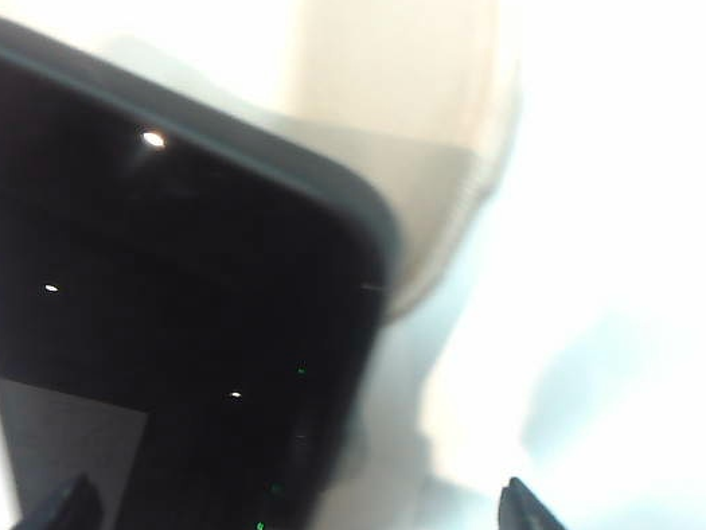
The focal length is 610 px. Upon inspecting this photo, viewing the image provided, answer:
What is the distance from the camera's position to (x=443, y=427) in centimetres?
14.5

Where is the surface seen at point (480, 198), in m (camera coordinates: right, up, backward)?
(0.028, 0.015, -0.133)

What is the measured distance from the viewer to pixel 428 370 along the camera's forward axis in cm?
14.6

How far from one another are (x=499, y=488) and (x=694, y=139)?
0.08 meters

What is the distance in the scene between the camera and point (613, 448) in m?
0.12

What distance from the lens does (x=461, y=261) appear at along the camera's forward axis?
0.453 feet

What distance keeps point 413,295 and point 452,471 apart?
4.3 centimetres

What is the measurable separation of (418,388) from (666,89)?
8.3cm

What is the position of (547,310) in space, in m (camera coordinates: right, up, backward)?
(0.041, -0.009, -0.129)

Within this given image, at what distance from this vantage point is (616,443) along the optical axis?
0.408 ft

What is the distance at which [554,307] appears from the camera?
128 mm

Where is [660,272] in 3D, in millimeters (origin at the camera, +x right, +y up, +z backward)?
(59, -1, -116)

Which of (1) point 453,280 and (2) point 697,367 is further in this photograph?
(1) point 453,280

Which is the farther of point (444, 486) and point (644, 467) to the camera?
point (444, 486)

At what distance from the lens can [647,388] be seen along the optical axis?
0.393ft

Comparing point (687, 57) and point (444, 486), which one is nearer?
point (687, 57)

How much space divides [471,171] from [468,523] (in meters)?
0.08

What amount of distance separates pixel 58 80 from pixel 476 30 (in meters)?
0.07

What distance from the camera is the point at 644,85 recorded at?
0.375 ft

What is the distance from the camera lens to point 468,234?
136 mm
